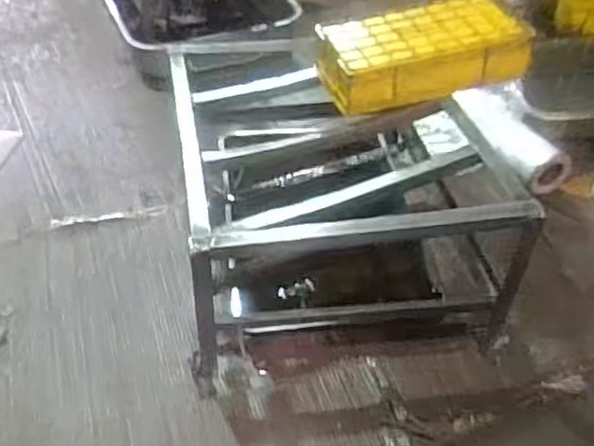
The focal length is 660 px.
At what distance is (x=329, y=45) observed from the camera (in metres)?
1.222

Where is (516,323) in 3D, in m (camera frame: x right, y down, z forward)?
(0.355, 0.168, 1.165)

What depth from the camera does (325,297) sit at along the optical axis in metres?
1.521

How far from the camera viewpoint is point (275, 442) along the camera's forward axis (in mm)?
1025

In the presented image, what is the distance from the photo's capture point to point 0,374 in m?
1.069

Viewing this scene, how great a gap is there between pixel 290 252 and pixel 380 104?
308 mm

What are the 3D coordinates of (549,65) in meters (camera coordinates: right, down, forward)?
(0.663, -0.424, 1.902)

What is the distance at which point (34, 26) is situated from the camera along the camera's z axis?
201.3 centimetres

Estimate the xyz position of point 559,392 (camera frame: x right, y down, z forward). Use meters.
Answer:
(0.388, 0.257, 1.068)

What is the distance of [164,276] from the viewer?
1.251 m

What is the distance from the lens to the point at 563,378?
1099 mm

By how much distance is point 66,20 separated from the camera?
2054mm

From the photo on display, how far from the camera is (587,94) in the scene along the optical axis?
1.814m
